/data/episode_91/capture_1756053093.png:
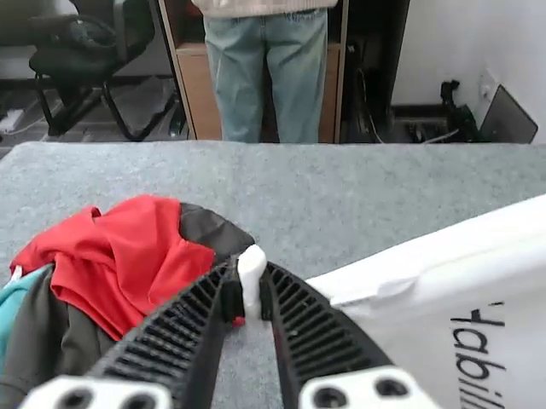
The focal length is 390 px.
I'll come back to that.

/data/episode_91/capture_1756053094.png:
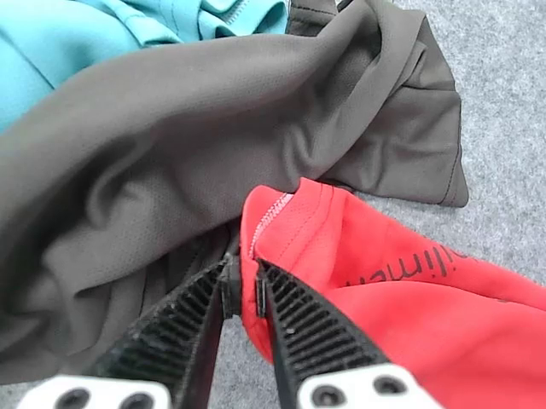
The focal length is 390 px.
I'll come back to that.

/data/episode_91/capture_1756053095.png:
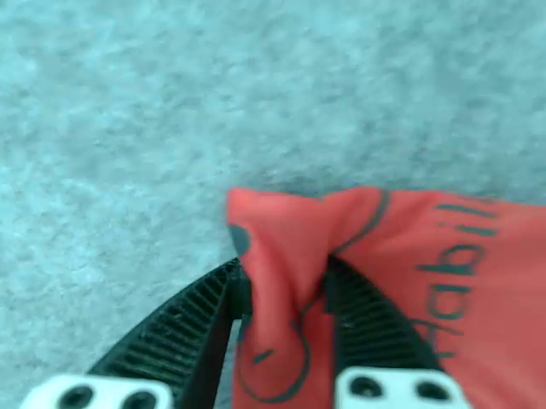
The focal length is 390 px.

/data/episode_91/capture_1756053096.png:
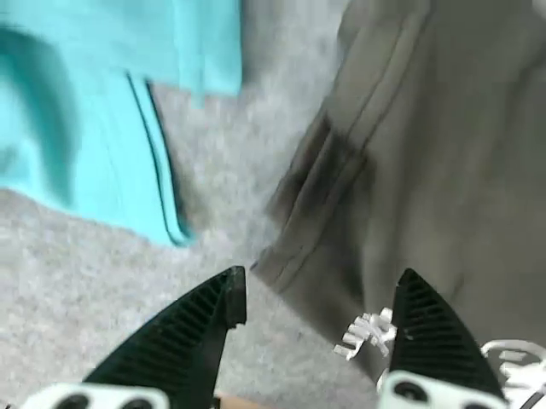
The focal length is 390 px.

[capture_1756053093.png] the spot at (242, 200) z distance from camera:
51.8 centimeters
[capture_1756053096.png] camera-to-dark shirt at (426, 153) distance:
14.5 centimeters
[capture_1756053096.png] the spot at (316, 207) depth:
15.9 centimeters
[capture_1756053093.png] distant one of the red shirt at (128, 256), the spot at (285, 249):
The spot at (285, 249)
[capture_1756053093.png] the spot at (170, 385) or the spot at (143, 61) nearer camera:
The spot at (170, 385)
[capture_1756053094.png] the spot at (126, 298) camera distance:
15.3 centimeters
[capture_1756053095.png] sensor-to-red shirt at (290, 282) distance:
12.0 centimeters
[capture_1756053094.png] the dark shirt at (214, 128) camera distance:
15.2 centimeters
